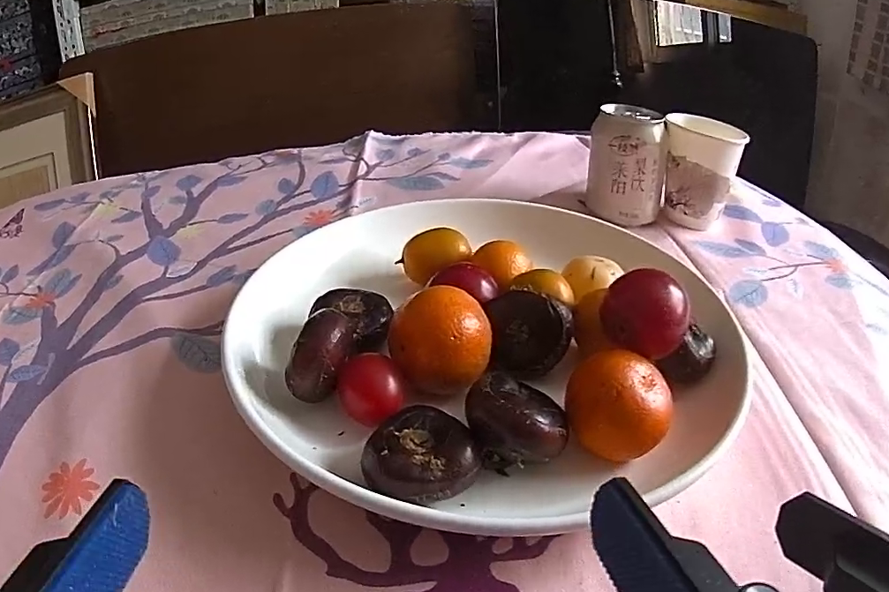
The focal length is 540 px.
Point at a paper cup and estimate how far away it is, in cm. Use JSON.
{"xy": [704, 167], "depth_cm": 35.0}
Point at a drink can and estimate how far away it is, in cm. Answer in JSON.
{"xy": [624, 162], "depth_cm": 36.8}
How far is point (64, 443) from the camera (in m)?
0.236
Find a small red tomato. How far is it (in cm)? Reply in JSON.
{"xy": [370, 387], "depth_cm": 21.7}
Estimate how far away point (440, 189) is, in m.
0.454
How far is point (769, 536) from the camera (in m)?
0.169
